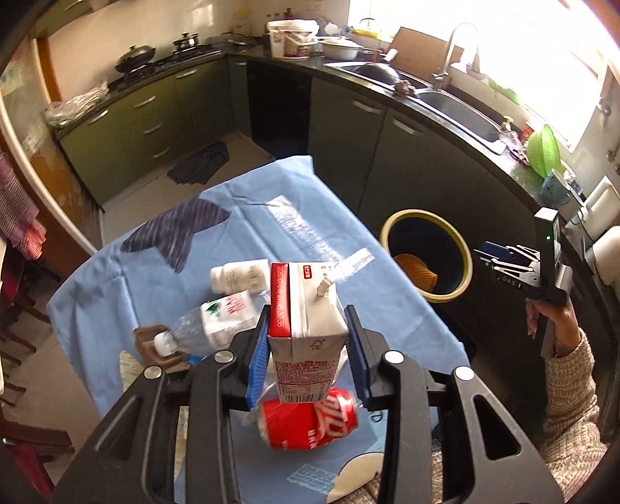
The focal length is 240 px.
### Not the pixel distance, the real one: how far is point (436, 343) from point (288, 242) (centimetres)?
30.0 cm.

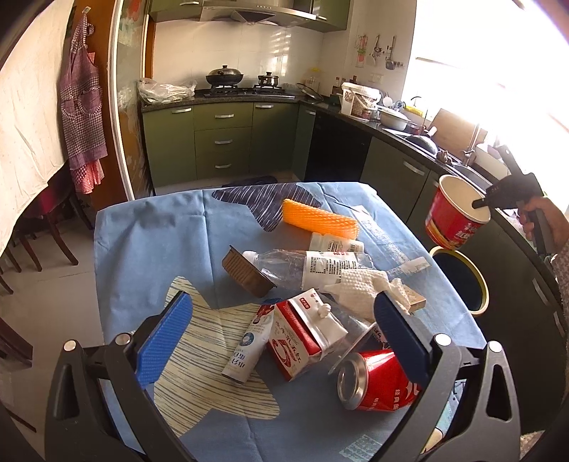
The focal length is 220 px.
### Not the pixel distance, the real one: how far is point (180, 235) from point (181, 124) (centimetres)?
145.3 cm.

